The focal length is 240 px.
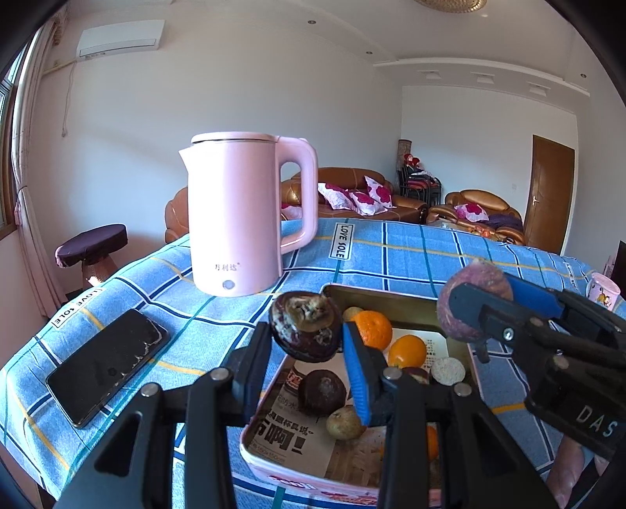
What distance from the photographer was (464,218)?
2744mm

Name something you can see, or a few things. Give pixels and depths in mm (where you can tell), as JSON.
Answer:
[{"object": "small cup", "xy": [605, 290]}, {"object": "dark wrinkled fruit", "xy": [305, 331], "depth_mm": 110}, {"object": "pink tin box", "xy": [305, 480]}, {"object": "black phone", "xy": [108, 362]}, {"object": "pink electric kettle", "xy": [239, 219], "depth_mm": 286}, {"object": "blue checked tablecloth", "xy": [391, 255], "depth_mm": 398}]

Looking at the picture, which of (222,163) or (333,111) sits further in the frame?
(333,111)

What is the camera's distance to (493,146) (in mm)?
2688

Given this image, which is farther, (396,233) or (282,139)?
(396,233)

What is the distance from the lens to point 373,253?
40.0 cm

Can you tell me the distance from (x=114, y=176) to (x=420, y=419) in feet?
7.341

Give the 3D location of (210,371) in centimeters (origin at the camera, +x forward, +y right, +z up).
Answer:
(7.6, -3.5, -3.8)

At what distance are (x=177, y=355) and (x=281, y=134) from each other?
2.657 meters

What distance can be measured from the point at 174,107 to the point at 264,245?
2.125 metres

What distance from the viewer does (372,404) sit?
0.067 metres

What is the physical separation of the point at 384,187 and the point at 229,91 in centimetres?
231.9

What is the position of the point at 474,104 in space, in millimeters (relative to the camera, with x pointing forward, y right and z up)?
(2642, 2930, 2841)

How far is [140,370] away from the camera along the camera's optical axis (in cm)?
17.8

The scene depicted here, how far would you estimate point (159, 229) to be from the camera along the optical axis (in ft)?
5.999

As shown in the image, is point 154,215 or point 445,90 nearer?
point 154,215

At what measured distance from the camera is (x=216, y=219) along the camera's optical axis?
281mm

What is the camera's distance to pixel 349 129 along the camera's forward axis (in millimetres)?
2988
